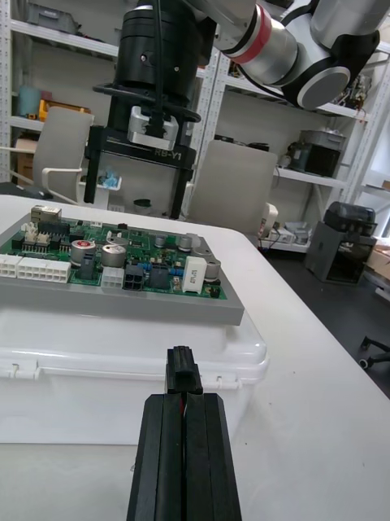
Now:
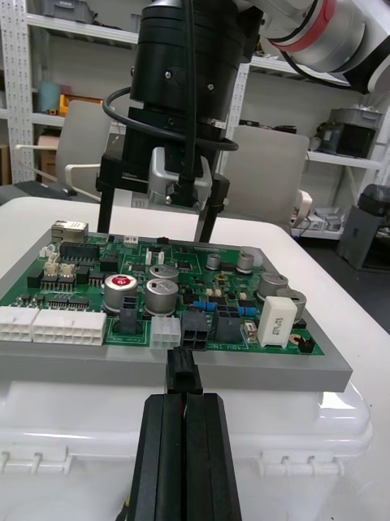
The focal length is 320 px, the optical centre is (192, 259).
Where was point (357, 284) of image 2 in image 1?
[321, 294]
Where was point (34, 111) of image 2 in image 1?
[13, 114]
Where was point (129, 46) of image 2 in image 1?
[111, 58]
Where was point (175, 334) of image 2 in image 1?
[119, 277]
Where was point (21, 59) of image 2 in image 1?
[2, 63]
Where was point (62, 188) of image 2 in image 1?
[38, 191]
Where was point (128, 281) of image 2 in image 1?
[89, 244]
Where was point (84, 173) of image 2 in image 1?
[60, 177]
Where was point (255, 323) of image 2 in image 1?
[181, 277]
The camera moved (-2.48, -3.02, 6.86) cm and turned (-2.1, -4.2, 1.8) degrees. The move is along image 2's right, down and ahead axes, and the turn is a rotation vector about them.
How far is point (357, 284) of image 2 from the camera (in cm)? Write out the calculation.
Match in image 1: (321, 294)
Lens distortion: small
With the camera's turn undone = (321, 294) rotated by (2.1, 4.2, -1.8) degrees = (350, 279)
Disparity in x = 350 - 357 = -7 px, too small to triangulate
Depth ≈ 218.5 cm
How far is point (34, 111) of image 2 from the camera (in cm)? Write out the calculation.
Match in image 1: (13, 114)
Lens distortion: small
With the camera's turn undone = (13, 114) rotated by (2.1, 4.2, -1.8) degrees = (35, 111)
Disparity in x = 35 - 34 = 1 px, too small to triangulate
Depth ≈ 234.4 cm
